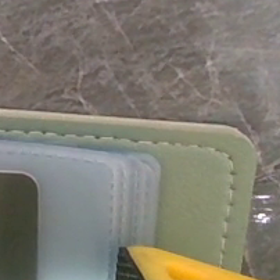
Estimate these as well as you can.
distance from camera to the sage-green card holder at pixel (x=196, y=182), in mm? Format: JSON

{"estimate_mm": 98}

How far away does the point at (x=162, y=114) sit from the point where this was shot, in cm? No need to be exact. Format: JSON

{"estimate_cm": 9}

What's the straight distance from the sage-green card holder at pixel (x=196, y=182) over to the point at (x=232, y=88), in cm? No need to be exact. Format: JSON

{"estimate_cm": 2}

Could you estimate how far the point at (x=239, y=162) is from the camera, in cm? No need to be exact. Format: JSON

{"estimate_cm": 10}

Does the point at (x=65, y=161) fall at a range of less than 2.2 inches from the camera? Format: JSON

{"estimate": false}

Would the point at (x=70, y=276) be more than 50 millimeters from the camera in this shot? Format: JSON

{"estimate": true}

